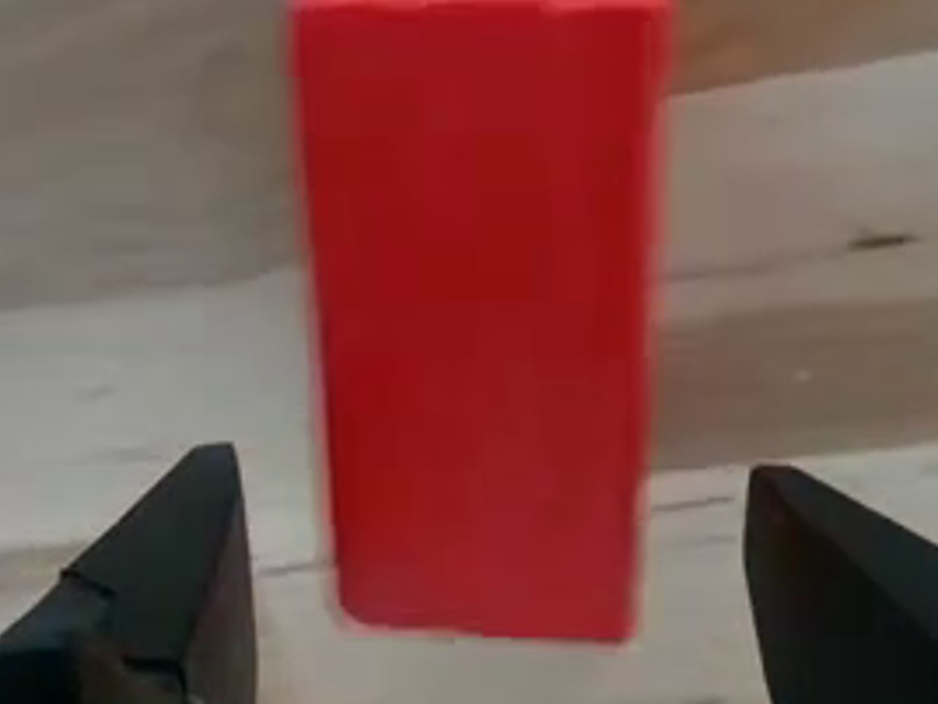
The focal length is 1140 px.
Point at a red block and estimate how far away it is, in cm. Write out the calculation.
Location: (484, 288)
Edges: (313, 290), (652, 298)
Apparent size = sqrt((652 - 313)**2 + (298 - 290)**2) = 339 px
Physical size ~ 2.9 cm
Distance from the camera = focal length * physical size / apparent size = 1140 * 2.9 / 339 = 9.8 cm
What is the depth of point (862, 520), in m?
0.090
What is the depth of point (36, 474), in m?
0.146
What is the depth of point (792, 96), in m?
0.114
